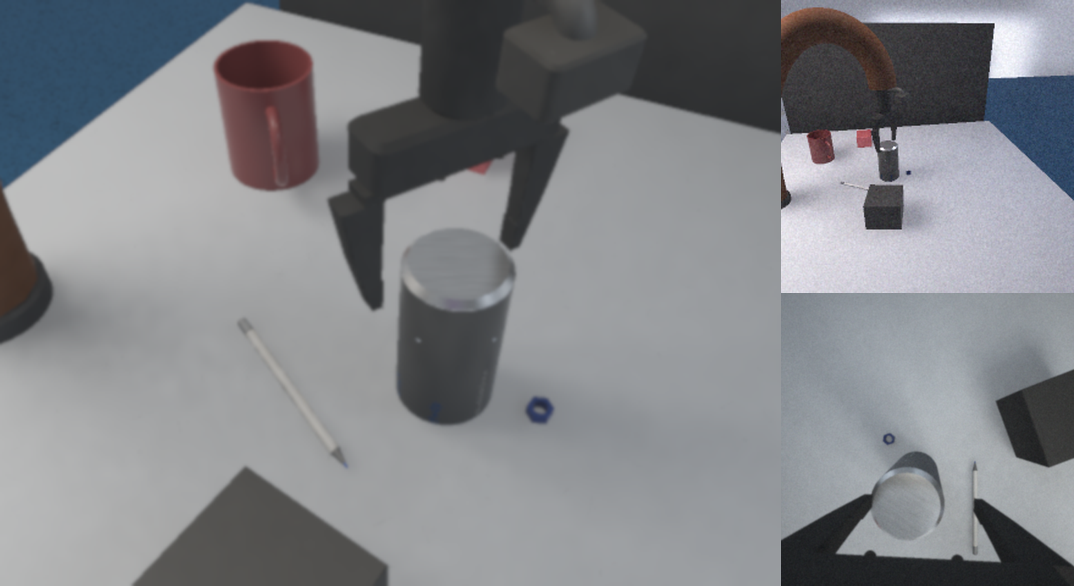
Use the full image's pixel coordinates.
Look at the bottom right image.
Please estimate the fingertips' distance from the pen. Report lengths in inches. Round it.
Answer: 6
how to center the jaws on the nut? left or right, up or down, how much
Report lengths in inches. Round it. Positive means right and up.
Answer: -2, 2
how far is the hand from the box at the finger tips
Report lengths in inches. Round it.
Answer: 7
What distance separates the nut from the camera? Report lengths in inches. Round it.
Answer: 10
